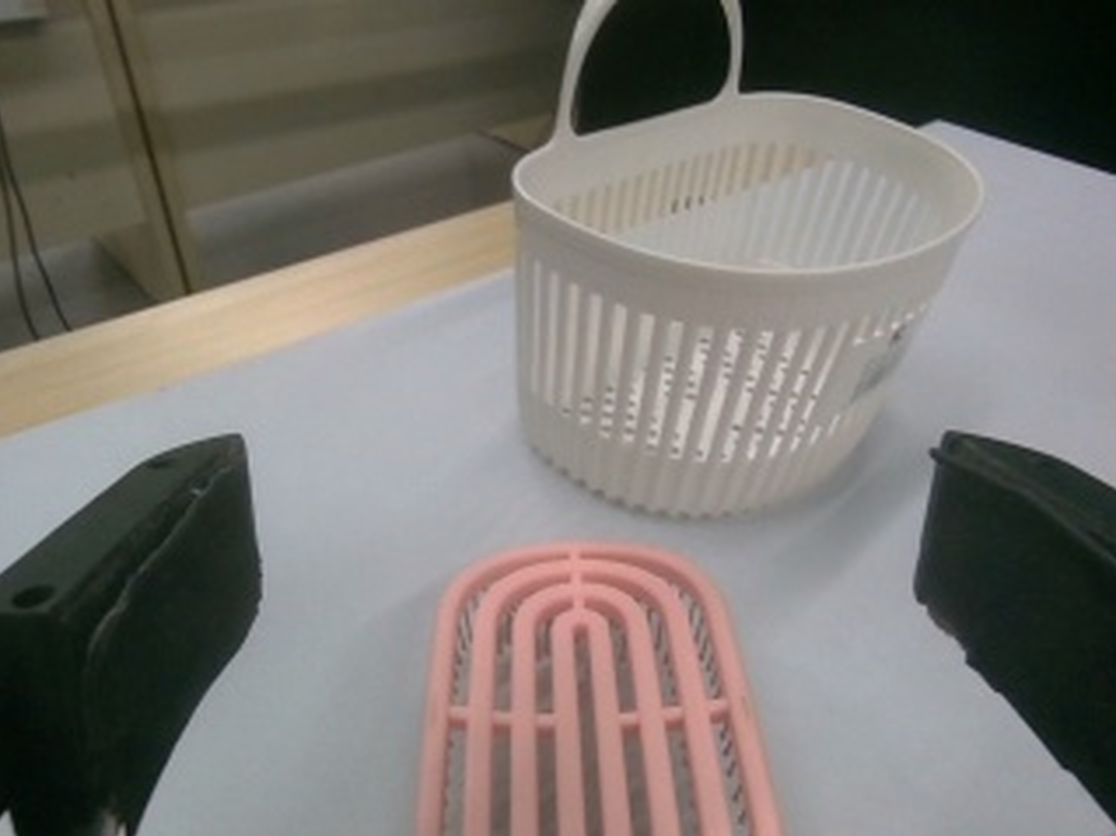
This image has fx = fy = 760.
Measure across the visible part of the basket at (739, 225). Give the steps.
Actual size ~ 13.4 cm
Edges: (515, 169), (895, 363)
Size in pixels = sqrt((895 - 515)**2 + (363 - 169)**2) = 427 px
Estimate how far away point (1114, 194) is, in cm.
49.2
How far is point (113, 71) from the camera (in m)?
1.190
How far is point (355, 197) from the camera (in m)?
1.587
